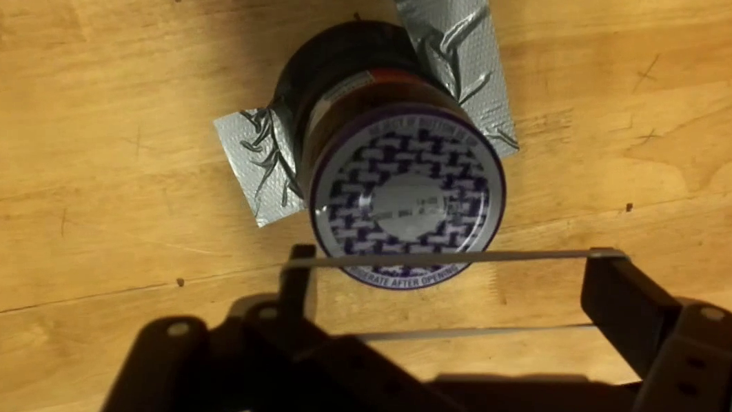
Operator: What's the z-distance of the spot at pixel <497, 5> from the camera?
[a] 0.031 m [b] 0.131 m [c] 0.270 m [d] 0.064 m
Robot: [c]
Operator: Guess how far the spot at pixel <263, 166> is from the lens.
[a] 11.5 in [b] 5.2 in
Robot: [a]
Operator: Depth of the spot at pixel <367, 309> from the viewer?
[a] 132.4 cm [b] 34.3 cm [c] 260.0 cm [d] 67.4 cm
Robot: [b]
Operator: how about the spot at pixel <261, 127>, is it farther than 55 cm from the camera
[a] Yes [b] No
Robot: [b]
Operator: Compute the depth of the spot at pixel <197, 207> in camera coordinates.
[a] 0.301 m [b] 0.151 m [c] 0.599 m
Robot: [a]
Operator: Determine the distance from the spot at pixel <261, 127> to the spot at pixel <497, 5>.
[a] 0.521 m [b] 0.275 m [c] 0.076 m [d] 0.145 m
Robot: [d]
